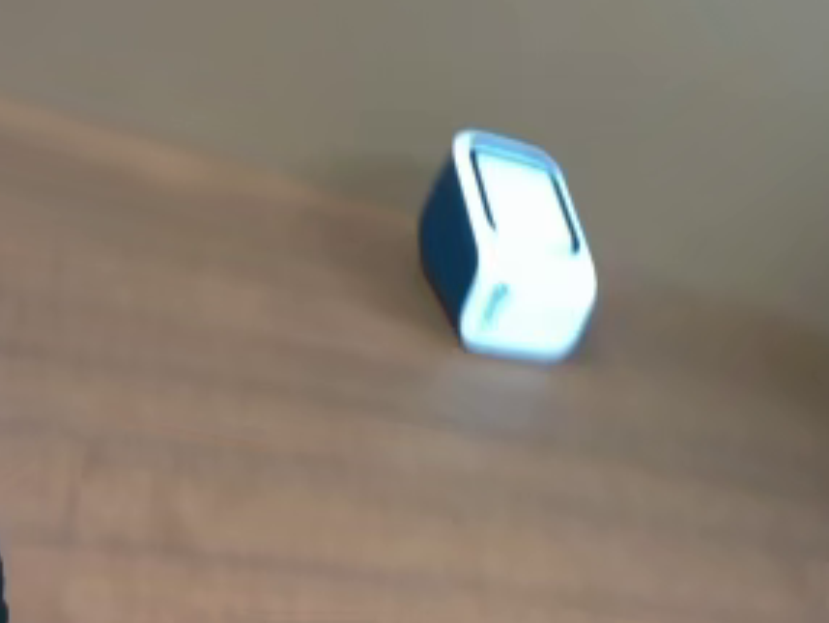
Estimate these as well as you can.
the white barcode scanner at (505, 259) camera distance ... 55.1 centimeters.
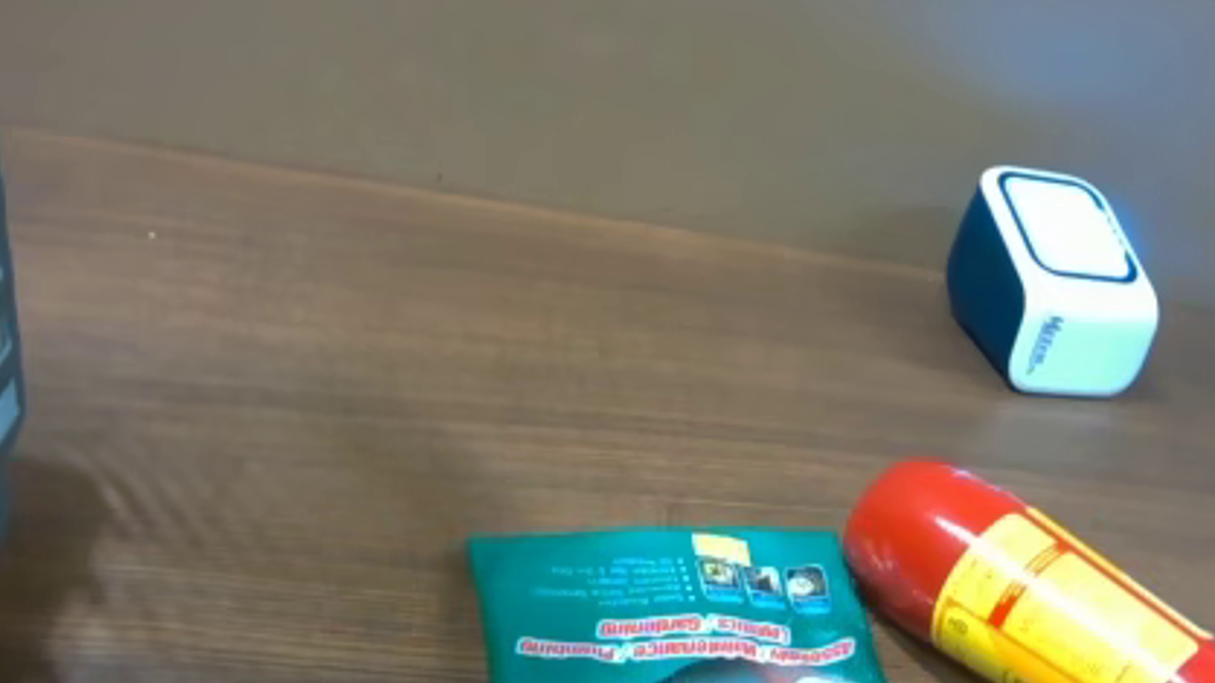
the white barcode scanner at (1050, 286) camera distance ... 50.6 centimeters.
